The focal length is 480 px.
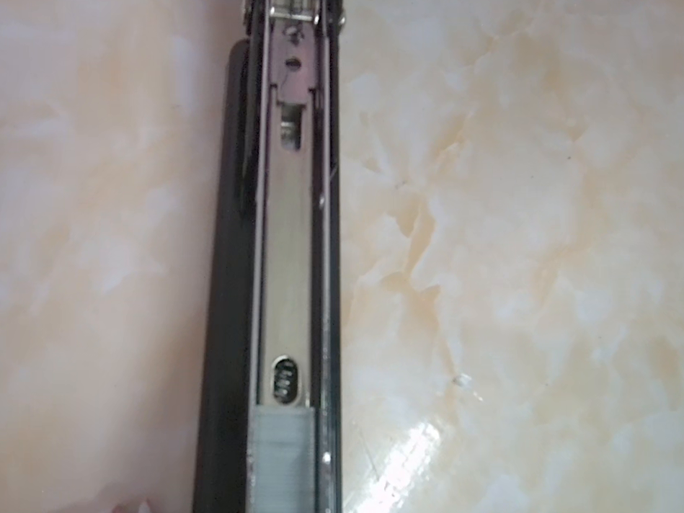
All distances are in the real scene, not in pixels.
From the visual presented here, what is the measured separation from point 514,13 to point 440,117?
58 millimetres

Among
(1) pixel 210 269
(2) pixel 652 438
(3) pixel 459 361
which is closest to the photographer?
(1) pixel 210 269

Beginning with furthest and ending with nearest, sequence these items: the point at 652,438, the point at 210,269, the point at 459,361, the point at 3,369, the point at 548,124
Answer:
the point at 548,124 > the point at 652,438 > the point at 459,361 > the point at 210,269 > the point at 3,369

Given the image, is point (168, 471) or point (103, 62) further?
point (103, 62)

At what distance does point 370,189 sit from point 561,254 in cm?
7.3

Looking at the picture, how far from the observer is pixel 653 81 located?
227mm

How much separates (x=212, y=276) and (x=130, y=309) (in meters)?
0.023

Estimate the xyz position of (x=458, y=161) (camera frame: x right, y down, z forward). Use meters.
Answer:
(0.037, -0.028, 0.175)

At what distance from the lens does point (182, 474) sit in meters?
0.111

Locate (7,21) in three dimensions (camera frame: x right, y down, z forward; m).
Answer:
(-0.090, -0.059, 0.125)

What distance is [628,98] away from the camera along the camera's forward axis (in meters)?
0.218

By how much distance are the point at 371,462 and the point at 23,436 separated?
0.089 meters

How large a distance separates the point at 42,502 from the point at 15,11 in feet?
0.394

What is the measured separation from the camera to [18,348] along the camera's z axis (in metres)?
0.104

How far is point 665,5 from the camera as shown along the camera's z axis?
24.4 cm

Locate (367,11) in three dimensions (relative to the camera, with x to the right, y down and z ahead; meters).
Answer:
(0.006, -0.076, 0.177)

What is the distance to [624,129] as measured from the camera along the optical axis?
21.2 centimetres

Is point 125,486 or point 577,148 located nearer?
point 125,486

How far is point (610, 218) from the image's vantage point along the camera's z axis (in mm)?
196

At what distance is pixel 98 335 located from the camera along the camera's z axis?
0.112 metres

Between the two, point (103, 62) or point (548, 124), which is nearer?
point (103, 62)

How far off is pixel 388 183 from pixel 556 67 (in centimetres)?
9.0

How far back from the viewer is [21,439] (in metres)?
0.099
